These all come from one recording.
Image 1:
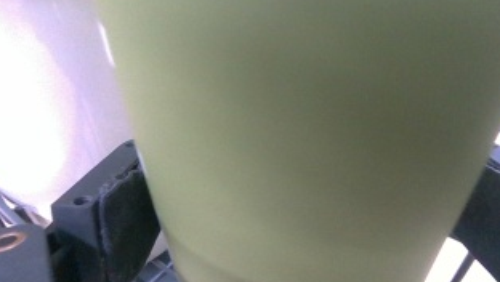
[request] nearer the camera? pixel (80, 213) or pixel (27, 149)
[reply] pixel (80, 213)
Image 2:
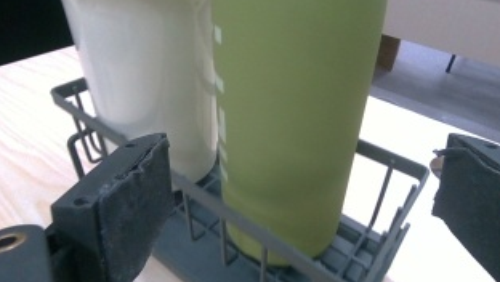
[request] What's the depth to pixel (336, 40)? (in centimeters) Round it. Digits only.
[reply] 12
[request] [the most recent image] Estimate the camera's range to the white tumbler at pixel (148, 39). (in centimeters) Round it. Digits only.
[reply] 18
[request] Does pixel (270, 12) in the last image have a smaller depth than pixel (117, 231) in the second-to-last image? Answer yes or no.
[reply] No
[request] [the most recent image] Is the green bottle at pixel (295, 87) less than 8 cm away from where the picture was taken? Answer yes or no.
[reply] No
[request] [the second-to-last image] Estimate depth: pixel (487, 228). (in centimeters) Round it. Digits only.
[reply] 7
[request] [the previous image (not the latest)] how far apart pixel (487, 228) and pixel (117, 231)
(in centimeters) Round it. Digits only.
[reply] 8
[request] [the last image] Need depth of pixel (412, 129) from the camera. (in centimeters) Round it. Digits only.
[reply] 39
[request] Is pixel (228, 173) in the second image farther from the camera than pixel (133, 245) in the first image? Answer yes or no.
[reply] Yes
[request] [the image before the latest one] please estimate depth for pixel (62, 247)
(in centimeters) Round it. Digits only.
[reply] 7
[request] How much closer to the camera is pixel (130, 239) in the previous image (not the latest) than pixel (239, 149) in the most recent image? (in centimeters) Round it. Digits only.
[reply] 8
